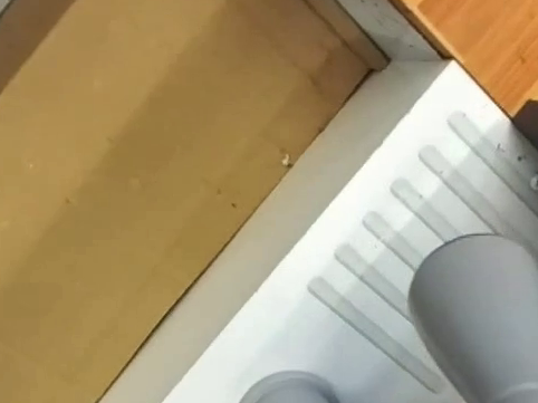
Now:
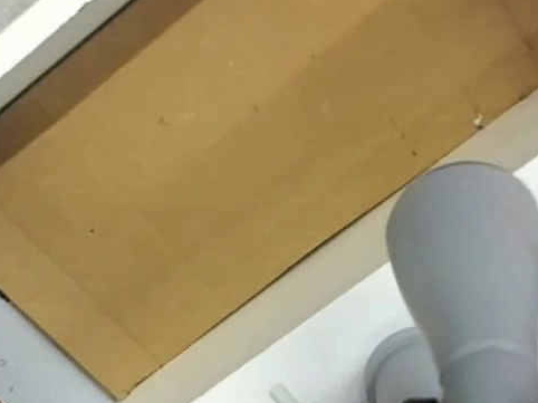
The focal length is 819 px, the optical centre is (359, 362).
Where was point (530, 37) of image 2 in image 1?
[313, 73]
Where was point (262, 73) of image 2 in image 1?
[62, 167]
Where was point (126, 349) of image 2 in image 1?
out of view
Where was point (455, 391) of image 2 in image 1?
moved
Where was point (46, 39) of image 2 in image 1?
out of view
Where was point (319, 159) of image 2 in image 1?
[142, 234]
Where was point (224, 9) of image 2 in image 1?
[7, 116]
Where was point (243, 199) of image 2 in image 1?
[78, 290]
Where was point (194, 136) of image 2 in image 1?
[11, 244]
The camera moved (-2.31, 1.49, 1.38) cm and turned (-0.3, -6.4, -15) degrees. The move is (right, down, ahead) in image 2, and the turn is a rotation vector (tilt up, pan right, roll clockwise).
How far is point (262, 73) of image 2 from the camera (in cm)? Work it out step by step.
Match in image 1: (62, 167)
Lens distortion: small
Without the rotation = (62, 167) rotated by (0.3, 6.4, 15) degrees = (219, 112)
Shift in x = 219 - 262 = -43 px
Pixels from centre = 219 - 359 = -140 px
Depth = (focal length × move right - pixels from centre × move ahead) / shift = (819 × (-2.31) - (-140) × 1.38) / (-43) = (-1891.89 - (-193.2)) / (-43) = -1698.69 / (-43) = 39.5 cm
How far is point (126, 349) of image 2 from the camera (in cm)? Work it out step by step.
Match in image 1: out of view, so can't triangulate
Estimated depth ≈ 45.6 cm
